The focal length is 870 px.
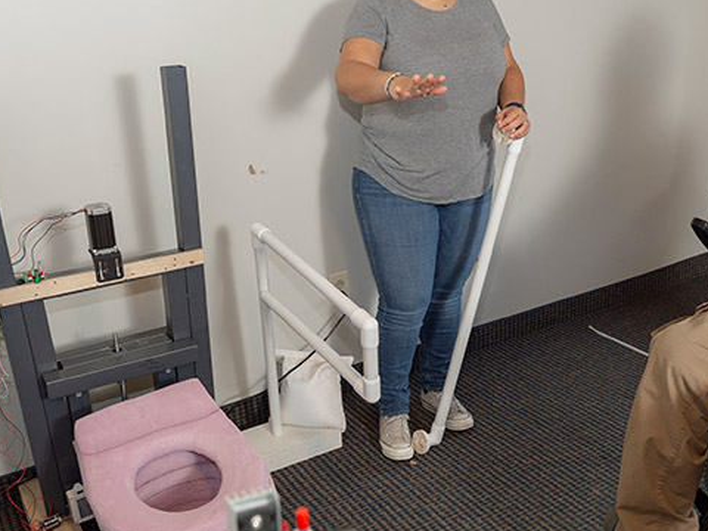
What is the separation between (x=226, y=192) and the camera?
7.60 feet

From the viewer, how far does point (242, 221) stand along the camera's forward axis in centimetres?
236

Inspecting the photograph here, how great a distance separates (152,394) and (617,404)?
4.53 ft

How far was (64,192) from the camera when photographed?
211cm

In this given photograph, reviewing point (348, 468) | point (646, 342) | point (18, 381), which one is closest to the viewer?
point (18, 381)

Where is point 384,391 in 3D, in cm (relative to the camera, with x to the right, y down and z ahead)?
(9, 35, 238)

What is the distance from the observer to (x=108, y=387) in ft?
7.43

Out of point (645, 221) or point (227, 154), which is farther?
point (645, 221)

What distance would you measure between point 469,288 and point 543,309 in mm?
929

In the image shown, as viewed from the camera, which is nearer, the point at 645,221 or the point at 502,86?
the point at 502,86

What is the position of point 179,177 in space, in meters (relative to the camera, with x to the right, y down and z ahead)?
(-0.37, -0.18, 1.94)

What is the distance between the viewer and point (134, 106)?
2141 mm

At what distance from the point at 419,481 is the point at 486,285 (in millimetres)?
866

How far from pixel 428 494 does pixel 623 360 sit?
1.00 m

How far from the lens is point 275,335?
243cm

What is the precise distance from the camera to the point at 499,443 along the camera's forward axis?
2.40 m

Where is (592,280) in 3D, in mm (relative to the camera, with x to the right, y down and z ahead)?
(893, 58, 3194)

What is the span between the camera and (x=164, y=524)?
163 centimetres

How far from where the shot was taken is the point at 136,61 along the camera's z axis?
2112 millimetres

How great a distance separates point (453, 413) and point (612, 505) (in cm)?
56

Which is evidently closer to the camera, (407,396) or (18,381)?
(18,381)

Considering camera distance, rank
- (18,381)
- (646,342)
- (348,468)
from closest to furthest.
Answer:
(18,381)
(348,468)
(646,342)

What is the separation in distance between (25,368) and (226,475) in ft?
1.73
